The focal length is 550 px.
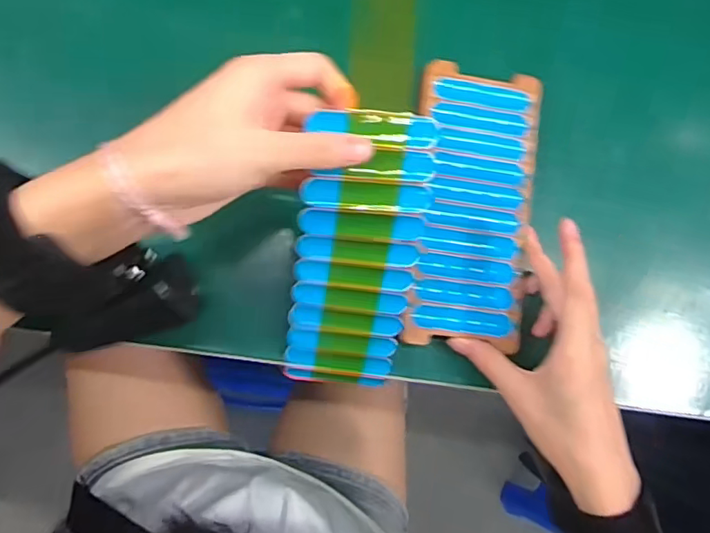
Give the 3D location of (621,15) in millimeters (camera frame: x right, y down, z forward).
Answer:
(186, -175, 384)

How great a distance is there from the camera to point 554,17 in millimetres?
384

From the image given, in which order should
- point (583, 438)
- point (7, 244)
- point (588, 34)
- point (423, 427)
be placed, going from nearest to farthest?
point (7, 244), point (583, 438), point (588, 34), point (423, 427)

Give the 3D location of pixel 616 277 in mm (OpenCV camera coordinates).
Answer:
(190, 8, 399)

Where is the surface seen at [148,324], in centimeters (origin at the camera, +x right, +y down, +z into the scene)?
(-10.5, 2.9, 27.9)

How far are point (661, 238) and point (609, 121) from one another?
0.09m

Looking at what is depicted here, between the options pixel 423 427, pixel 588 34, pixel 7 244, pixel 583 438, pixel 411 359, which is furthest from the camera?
pixel 423 427

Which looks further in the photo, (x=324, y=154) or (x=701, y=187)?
(x=701, y=187)

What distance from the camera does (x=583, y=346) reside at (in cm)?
29.7

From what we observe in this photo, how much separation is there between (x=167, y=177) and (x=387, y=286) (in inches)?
5.11

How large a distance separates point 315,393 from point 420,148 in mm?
379

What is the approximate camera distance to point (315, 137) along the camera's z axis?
24.0 cm

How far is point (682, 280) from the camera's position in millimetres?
396

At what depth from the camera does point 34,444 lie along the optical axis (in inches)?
40.96

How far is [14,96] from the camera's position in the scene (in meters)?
0.32

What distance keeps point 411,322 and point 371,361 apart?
0.110ft

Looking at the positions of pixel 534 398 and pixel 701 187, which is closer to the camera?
pixel 534 398

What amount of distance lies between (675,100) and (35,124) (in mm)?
422

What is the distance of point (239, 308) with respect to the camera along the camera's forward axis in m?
0.34

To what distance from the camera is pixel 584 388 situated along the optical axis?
296 millimetres

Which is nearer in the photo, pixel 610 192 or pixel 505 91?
pixel 505 91

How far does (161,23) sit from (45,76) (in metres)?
0.08

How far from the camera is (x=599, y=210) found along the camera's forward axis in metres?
0.39
